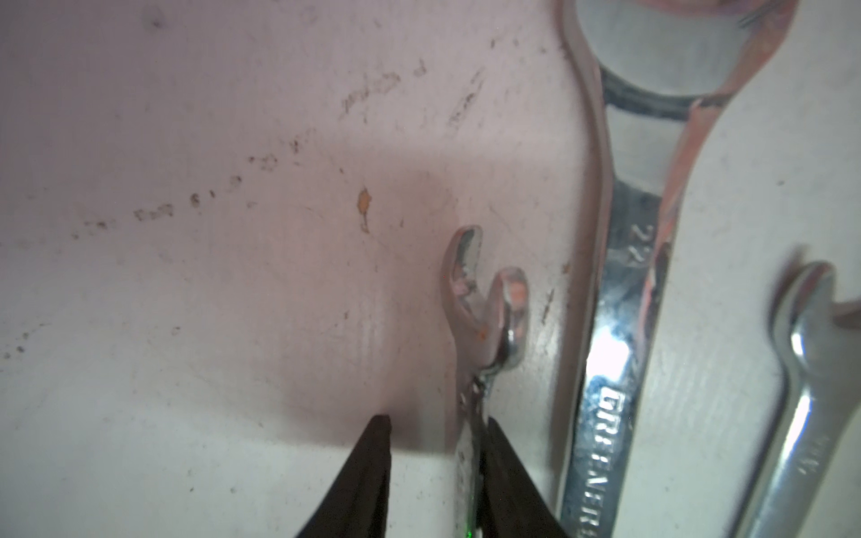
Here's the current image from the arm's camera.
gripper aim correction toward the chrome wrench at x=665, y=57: 5.2 centimeters to the right, then 9.6 centimeters up.
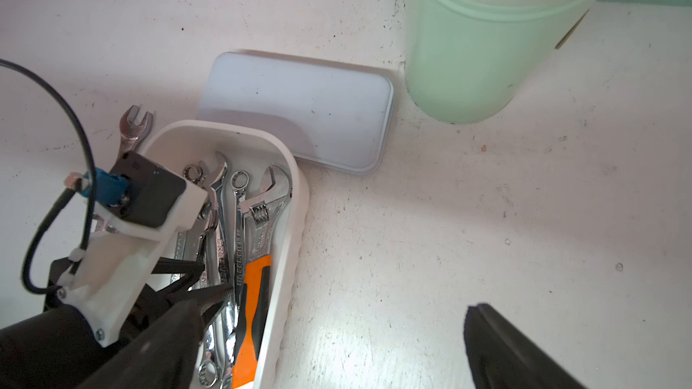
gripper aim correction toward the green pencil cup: 7.3 centimeters to the right, then 8.4 centimeters up.
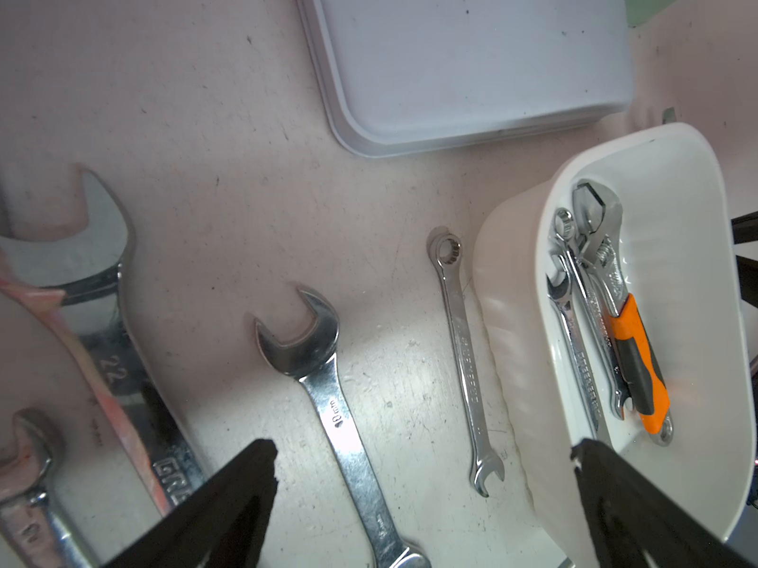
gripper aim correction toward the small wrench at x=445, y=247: 1.2 centimeters to the right, then 2.2 centimeters up.
